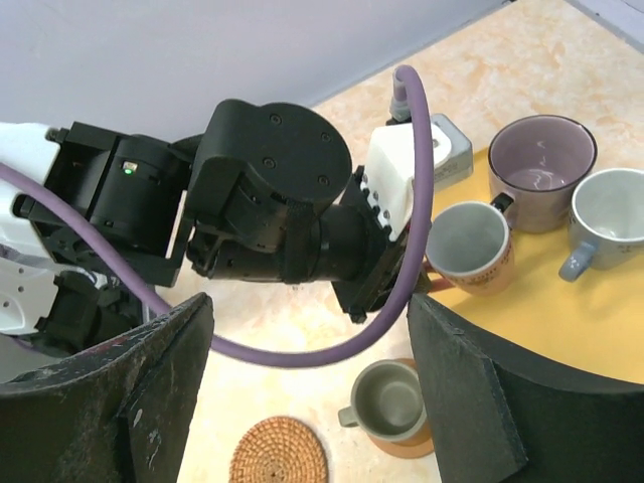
Looking down the gripper's axis, the fingertips are behind the yellow tray located at (585, 324) by 3.7 in.
For the fingertips to be even with the grey-blue cup located at (607, 213), the arm must advance 6.5 in.
Measured left/right from the fingertips, the dark purplish cup located at (541, 155) sits 9.1 in to the right.
To center on the grey-blue cup located at (607, 213), the arm must translate right.
Counting only the direction the gripper points, the wooden coaster located at (280, 450) is ahead of the jaw tips by 0.6 in.
